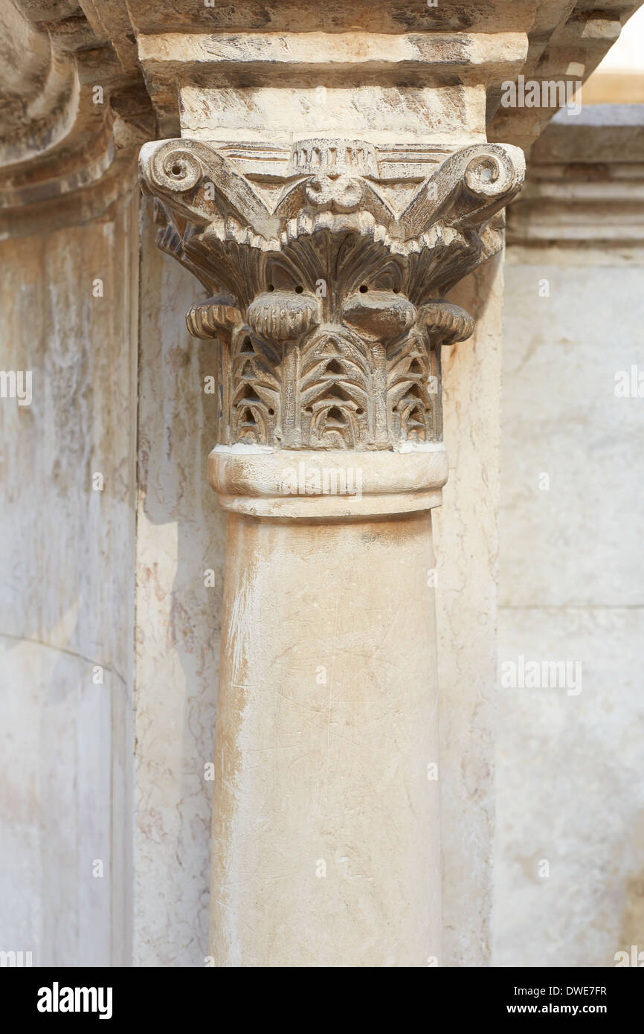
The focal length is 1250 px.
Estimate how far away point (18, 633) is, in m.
2.287
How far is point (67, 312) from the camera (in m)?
2.133
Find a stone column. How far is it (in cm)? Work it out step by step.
Location: (328, 530)
Edges: (328, 138), (328, 964)
Span in pixels = 964 - 138 = 826 px
Actual span: about 106.0 cm
Distance from the camera = focal length * actual span / span in pixels = 1250 * 106.0 / 826 = 160.4 cm
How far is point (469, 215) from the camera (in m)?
1.520
